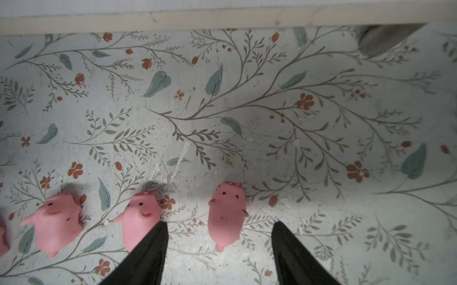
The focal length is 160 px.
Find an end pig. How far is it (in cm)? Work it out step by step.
Pixel: (227, 214)
Edge pixels: (208, 215), (245, 217)
Apparent size = sqrt((245 - 208)^2 + (217 - 215)^2) = 37 px
True size ≈ 3.0 cm
Distance from the camera = focal length * true size / apparent size = 160 * 3.0 / 37 = 13.0 cm
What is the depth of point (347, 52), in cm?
15.5
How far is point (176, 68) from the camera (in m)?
0.168
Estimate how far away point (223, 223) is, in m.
0.128
